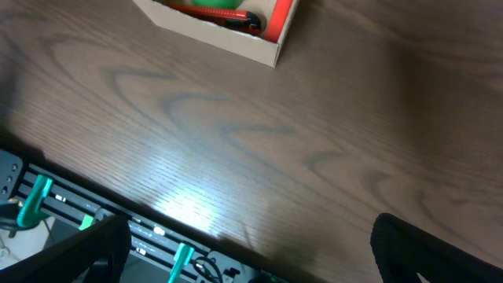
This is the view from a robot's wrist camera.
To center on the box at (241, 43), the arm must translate left.
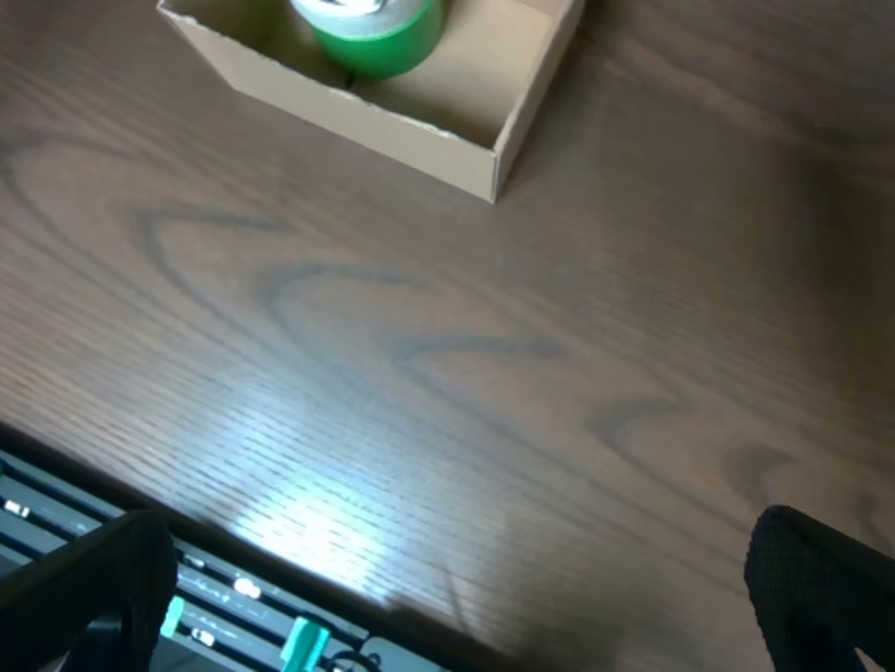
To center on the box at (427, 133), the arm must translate left.
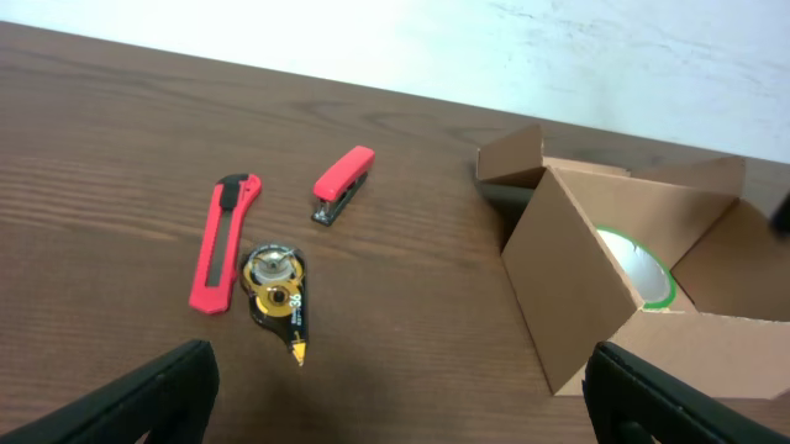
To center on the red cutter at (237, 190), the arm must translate left.
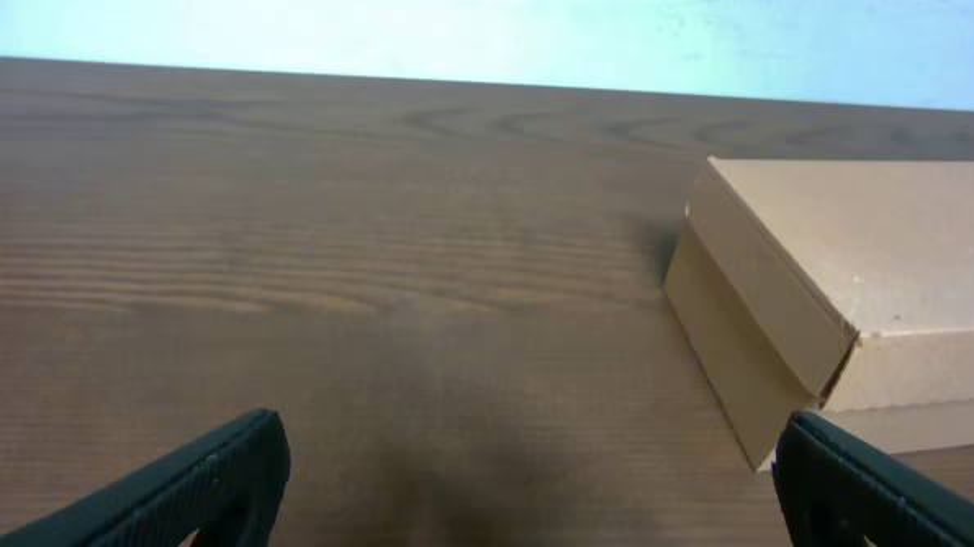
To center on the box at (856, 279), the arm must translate right.
